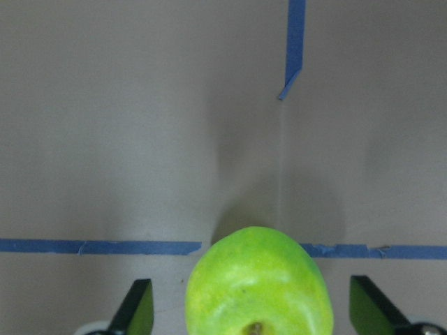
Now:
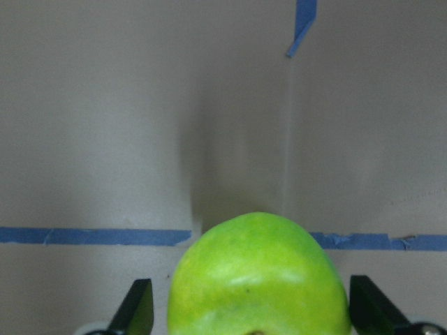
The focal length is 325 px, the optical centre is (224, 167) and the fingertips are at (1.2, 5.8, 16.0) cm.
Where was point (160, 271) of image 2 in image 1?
[175, 276]
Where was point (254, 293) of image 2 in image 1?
[249, 292]
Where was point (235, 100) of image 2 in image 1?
[237, 134]
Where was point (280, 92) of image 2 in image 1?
[274, 128]
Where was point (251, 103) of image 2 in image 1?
[251, 137]
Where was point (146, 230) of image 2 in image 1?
[163, 242]
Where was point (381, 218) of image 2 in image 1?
[360, 231]
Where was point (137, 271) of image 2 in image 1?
[156, 276]
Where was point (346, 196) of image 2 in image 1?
[330, 213]
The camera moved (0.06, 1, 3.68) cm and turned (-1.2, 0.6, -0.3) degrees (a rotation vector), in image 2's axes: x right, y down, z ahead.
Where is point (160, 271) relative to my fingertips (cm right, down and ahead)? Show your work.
Match in image 1: (175, 276)
Lens distortion: small
Without the rotation = (175, 276) rotated by (1.2, -0.6, 0.3) degrees = (171, 268)
Disparity in x = 171 - 160 = 11 px
Pixels from centre = 171 - 224 = -53 px
Depth = (focal length * move right - pixels from centre * move ahead) / disparity = (325 * 0.06 - (-53) * 3.68) / 11 = (19.5 - (-195.04)) / 11 = 214.54 / 11 = 19.5 cm
Right of the camera = (x - centre x) * depth / focal length = (160 - 224) * 19.5 / 325 = -3.8 cm
Down from the camera = (y - centre y) * depth / focal length = (271 - 167) * 19.5 / 325 = 6.2 cm
Offset = (right, down, depth) - fingertips = (-3.8, 6.2, 19.5) - (1.2, 5.8, 16.0) = (-5.0, 0.4, 3.5) cm
If I closed now, would that point be between the fingertips? no
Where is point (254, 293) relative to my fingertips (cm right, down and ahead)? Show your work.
Match in image 1: (249, 292)
Lens distortion: small
Without the rotation = (249, 292) rotated by (1.2, -0.6, 0.3) degrees = (245, 284)
Disparity in x = 245 - 254 = -9 px, too small to triangulate
Depth by eye ~ 13.4 cm
Right of the camera = (x - centre x) * depth / focal length = (254 - 224) * 13.4 / 325 = 1.2 cm
Down from the camera = (y - centre y) * depth / focal length = (293 - 167) * 13.4 / 325 = 5.2 cm
Offset = (right, down, depth) - fingertips = (1.2, 5.2, 13.4) - (1.2, 5.8, 16.0) = (0.0, -0.6, -2.6) cm
If I closed now, would that point be between the fingertips? maybe
